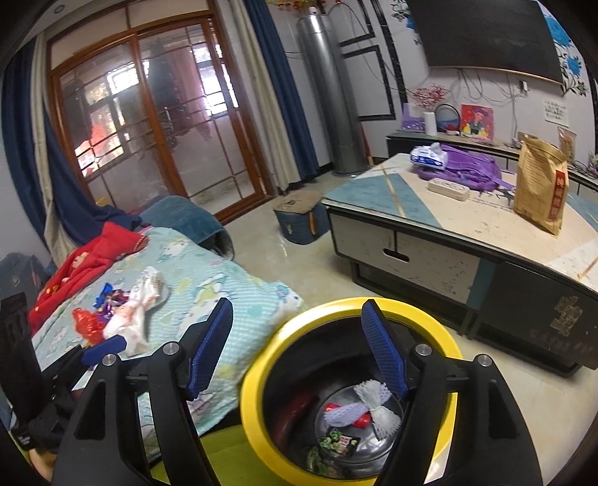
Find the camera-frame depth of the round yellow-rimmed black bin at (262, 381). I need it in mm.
260

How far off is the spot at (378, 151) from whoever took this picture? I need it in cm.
223.6

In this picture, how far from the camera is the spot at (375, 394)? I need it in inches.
13.2

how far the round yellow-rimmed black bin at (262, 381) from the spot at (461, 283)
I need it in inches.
24.4

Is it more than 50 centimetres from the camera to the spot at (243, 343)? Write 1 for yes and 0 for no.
0

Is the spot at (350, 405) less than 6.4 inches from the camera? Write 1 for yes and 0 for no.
0

